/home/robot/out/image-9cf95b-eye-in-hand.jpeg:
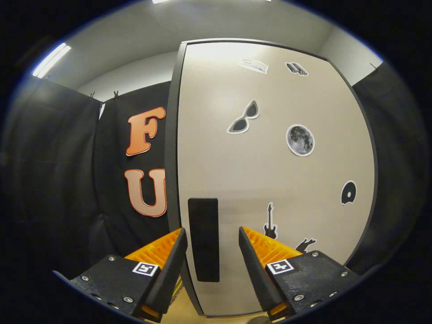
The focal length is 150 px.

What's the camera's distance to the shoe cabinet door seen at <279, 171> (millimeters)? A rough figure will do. 163mm
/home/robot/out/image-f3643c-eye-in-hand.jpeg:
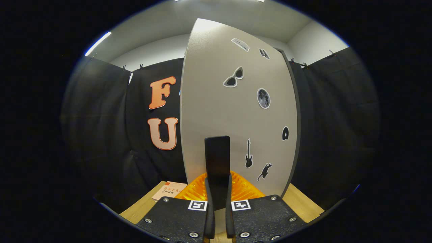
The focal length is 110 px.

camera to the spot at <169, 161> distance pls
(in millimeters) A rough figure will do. 749mm
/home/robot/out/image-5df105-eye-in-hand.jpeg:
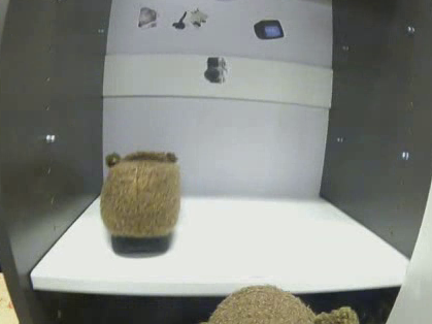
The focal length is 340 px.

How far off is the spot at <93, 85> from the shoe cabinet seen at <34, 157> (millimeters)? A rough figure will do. 201mm
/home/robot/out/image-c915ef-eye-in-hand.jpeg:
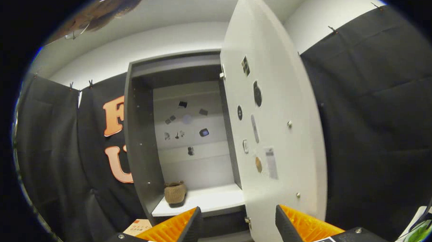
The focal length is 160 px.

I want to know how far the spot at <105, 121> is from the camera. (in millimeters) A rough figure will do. 888mm
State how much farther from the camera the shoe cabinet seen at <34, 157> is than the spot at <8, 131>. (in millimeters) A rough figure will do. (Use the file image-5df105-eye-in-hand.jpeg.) 44mm
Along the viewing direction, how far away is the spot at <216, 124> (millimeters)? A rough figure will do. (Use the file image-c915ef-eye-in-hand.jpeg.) 761mm
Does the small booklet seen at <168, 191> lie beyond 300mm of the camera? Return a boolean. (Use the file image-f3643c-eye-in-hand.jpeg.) true
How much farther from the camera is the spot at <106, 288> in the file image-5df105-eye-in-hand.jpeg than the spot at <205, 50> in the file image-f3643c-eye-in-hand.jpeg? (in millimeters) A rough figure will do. 87mm
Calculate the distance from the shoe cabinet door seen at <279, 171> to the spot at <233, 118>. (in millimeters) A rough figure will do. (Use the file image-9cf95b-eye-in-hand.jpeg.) 93mm
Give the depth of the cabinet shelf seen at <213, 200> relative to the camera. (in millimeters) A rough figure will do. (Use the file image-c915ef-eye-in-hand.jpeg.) 476mm
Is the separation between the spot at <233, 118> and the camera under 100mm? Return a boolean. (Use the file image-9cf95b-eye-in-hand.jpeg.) false
